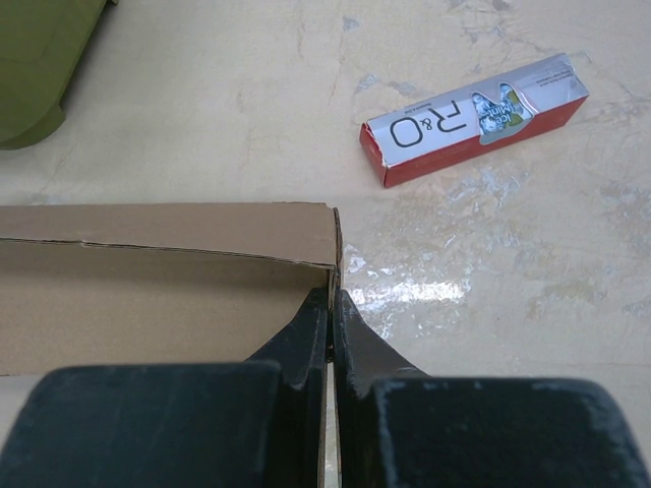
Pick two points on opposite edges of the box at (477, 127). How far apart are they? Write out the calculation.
True size ≈ 5.9 cm
Edges: (464, 87), (486, 152)
Apparent size = √((486 - 464)² + (152 - 87)²) = 69 px
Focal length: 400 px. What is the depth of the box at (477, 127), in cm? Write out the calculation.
Distance = focal length × true size / apparent size = 400 × 5.9 / 69 = 34.2 cm
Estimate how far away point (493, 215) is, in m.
0.351
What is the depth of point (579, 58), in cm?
38.7
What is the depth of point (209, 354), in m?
0.151
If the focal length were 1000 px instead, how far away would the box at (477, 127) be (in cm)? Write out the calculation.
Distance = focal length × true size / apparent size = 1000 × 5.9 / 69 = 85.5 cm
